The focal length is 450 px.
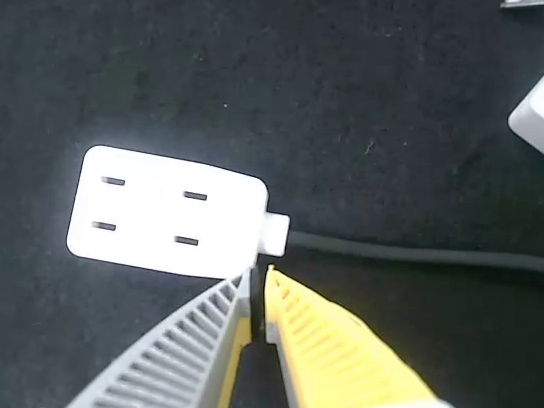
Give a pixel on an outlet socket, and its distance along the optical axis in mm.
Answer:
(164,213), 124 mm

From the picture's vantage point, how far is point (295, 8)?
13.7cm

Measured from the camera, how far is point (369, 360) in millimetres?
88

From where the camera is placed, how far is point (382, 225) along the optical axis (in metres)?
0.132

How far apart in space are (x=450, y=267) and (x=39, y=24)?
0.463 ft

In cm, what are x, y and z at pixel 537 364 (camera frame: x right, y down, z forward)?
(7.6, 4.6, 12.9)

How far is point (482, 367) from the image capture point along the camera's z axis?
12.9cm

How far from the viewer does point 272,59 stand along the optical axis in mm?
136

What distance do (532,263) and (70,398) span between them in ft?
0.453

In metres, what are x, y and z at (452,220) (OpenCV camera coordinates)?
(0.053, 0.005, 0.132)

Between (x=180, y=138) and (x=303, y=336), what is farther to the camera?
(x=180, y=138)

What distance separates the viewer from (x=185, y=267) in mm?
124

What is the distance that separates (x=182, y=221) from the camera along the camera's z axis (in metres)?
0.124

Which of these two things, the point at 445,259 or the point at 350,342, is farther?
the point at 445,259

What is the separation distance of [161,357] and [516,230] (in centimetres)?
10.4

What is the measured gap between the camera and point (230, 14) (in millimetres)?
137

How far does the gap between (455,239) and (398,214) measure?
18 millimetres
